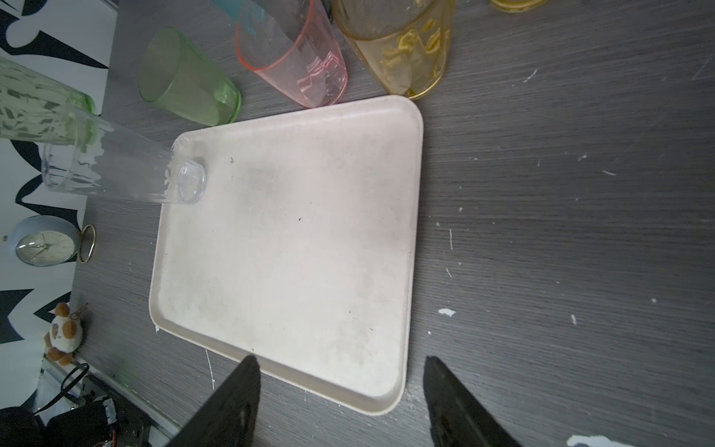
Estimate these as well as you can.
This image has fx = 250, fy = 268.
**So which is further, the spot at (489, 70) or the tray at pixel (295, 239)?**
tray at pixel (295, 239)

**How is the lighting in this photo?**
The lighting is soft and fairly dim, with no harsh shadows.

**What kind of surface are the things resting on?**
A dark grey, wood-grain tabletop with scuffs

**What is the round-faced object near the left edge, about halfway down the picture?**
A small analog clock

